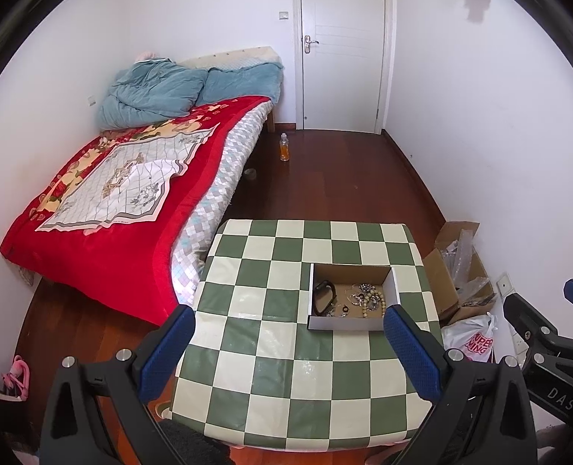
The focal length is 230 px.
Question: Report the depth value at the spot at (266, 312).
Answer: Close to 0.475 m.

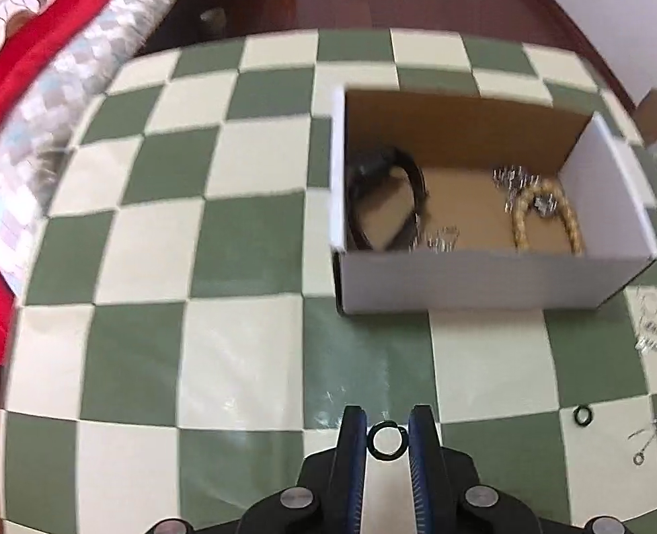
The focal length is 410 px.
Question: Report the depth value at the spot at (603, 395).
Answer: Close to 0.210 m.

